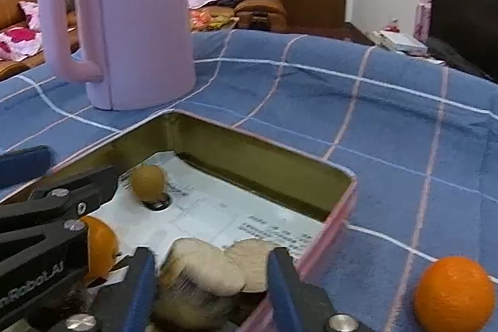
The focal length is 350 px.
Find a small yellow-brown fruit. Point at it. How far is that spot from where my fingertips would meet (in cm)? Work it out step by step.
Where the fingertips would meet: at (210, 262), depth ≈ 12.9 cm
Small yellow-brown fruit: at (148, 180), depth ≈ 22.0 cm
Forward = object depth - fingertip depth = 22.0 - 12.9 = 9.1 cm
Right of the fingertips ≈ -3.9 cm
Down from the fingertips ≈ -2.7 cm
Distance = sqrt(forward^2 + right^2 + down^2) = sqrt(9.1^2 + (-3.9)^2 + (-2.7)^2) = 10.3 cm
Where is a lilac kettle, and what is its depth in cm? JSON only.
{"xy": [126, 10], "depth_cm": 31.6}
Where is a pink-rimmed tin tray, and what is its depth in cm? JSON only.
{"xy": [261, 140], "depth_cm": 21.2}
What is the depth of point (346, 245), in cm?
19.6
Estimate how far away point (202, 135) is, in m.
0.248
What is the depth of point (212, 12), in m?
2.789
